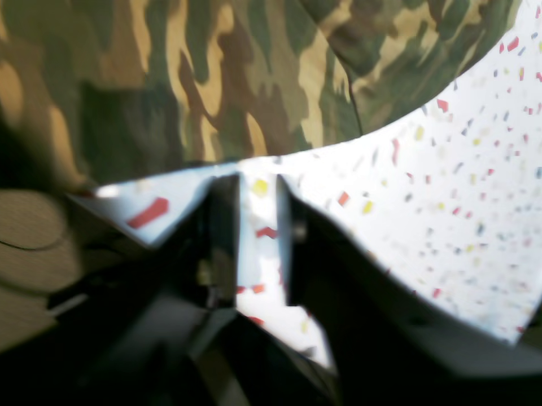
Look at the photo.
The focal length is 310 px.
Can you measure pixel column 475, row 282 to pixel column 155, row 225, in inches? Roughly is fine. 13in.
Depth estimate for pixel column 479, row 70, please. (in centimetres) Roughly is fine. 27cm.
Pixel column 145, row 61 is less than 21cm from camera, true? Yes.
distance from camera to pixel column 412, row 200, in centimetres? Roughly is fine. 26cm.
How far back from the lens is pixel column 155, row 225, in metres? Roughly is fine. 0.15m.
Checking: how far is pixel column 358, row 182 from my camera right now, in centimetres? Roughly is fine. 22cm.
